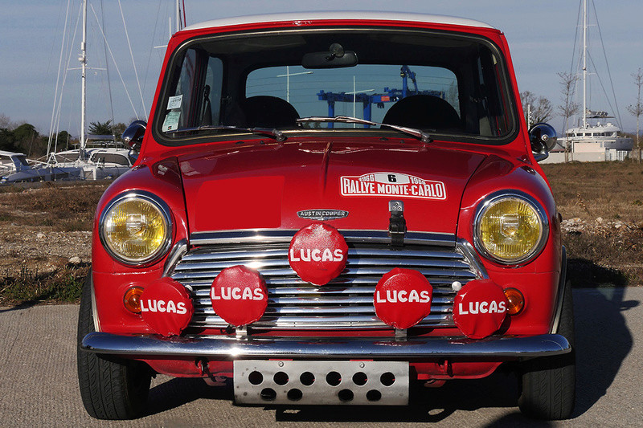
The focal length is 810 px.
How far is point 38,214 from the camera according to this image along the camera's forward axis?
1595cm

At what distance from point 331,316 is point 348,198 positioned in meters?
0.45

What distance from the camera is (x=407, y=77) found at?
4.56 m

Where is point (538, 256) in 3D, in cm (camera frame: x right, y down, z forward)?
(83, 16, 310)

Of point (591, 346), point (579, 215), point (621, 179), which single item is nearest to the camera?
point (591, 346)

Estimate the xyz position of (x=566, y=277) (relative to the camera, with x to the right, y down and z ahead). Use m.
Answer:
(1.03, 0.27, 3.43)

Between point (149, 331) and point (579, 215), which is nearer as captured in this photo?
point (149, 331)

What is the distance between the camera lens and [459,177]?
3.25 metres

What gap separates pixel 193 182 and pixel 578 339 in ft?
10.8

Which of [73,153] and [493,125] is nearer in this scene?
[493,125]

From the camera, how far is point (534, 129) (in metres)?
4.34

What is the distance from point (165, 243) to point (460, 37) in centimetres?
217

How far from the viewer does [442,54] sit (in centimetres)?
448

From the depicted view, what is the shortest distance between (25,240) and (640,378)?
876 centimetres

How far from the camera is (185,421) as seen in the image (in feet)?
11.7

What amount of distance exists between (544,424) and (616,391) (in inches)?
33.1

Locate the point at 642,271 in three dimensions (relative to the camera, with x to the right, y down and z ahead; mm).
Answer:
(3204, 578, 8102)

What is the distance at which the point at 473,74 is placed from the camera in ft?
14.8

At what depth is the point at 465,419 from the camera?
3.62 m

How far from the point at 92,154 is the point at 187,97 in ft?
107

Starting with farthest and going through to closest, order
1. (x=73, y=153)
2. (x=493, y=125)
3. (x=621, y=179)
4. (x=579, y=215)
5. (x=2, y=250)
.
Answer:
(x=73, y=153)
(x=621, y=179)
(x=579, y=215)
(x=2, y=250)
(x=493, y=125)

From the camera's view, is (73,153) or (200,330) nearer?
(200,330)

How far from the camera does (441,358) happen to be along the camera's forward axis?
2945 mm
